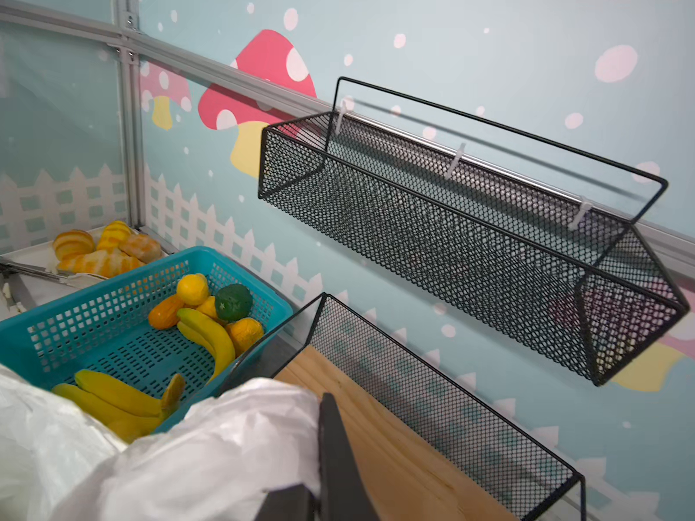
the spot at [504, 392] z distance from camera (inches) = 19.0
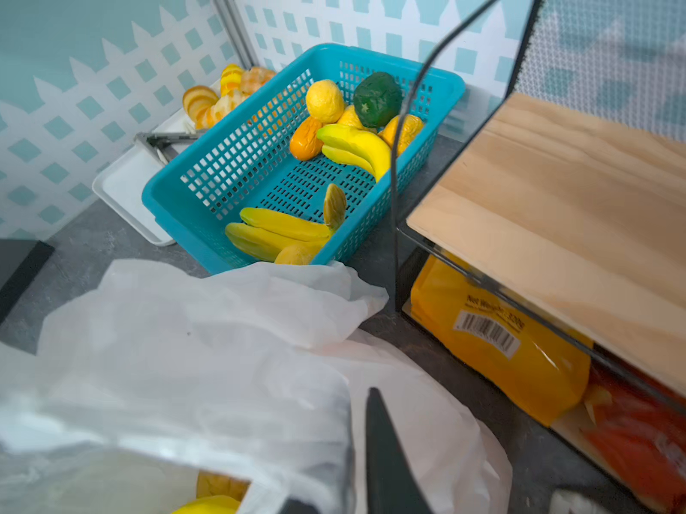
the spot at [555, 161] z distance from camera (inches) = 7.4
